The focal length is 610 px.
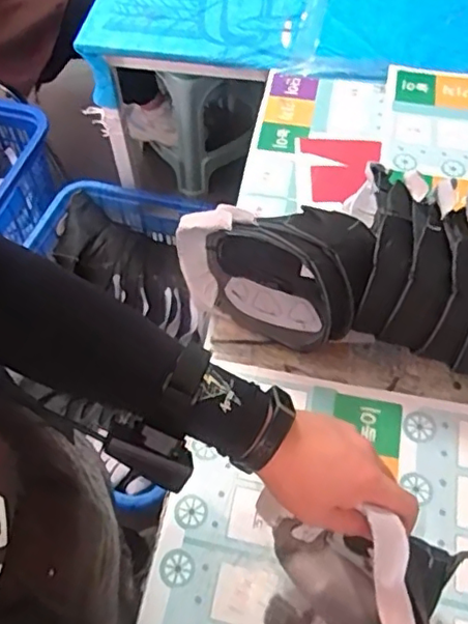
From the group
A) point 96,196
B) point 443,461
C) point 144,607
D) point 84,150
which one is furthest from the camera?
point 84,150

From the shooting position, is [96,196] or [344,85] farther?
[96,196]

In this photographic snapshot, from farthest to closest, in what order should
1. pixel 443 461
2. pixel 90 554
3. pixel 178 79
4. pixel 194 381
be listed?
pixel 178 79
pixel 443 461
pixel 90 554
pixel 194 381

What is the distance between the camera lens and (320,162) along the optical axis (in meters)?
1.04

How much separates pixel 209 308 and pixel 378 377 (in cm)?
25.8

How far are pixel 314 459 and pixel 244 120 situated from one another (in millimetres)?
1909

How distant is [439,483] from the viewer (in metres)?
0.76

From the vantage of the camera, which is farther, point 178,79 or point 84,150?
point 84,150

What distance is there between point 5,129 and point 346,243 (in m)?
1.33

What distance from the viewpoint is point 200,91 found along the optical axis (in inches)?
69.93

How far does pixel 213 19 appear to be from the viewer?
1.28 meters

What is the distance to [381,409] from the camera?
0.81 meters

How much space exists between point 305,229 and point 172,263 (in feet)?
2.79

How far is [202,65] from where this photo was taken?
1.22 metres

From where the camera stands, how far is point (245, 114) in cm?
218.2

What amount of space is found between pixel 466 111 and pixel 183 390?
911 mm

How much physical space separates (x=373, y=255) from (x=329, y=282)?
0.07 meters

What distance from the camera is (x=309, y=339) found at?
855 mm

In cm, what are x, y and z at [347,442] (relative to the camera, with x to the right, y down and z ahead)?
(9.0, 10.3, 49.1)

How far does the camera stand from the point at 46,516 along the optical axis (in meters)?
0.45

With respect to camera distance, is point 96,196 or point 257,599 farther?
point 96,196

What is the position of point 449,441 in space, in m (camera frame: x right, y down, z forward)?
(0.270, 0.161, 0.779)

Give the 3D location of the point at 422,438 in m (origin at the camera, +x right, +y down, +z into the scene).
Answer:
(0.238, 0.160, 0.783)
